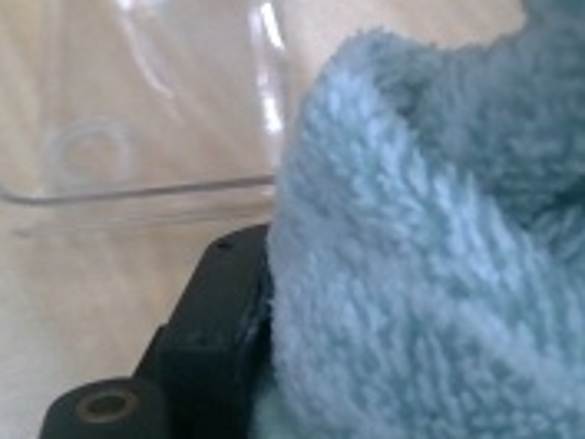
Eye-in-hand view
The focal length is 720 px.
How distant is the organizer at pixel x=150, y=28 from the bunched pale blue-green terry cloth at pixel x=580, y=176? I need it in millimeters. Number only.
105
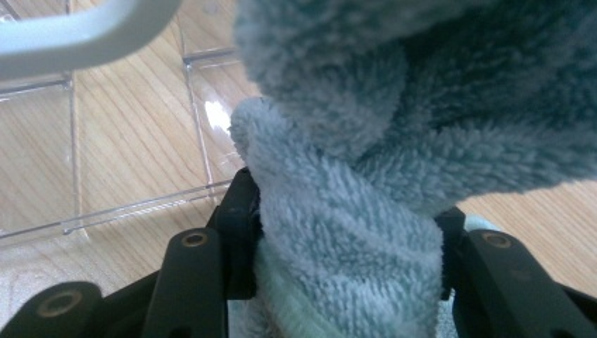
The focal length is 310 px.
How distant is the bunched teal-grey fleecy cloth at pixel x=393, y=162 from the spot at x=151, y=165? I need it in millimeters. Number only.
118
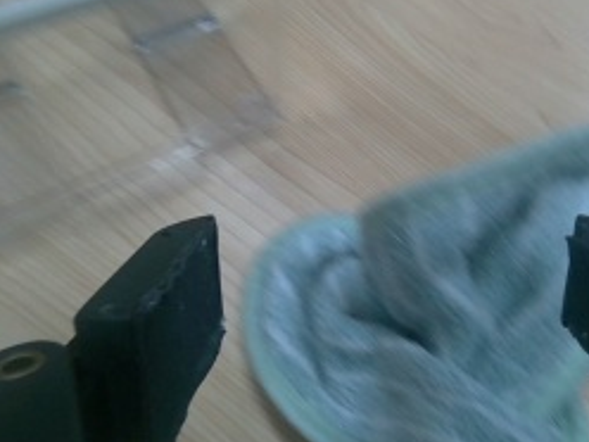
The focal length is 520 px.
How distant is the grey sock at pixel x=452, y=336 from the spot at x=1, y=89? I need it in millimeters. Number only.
230
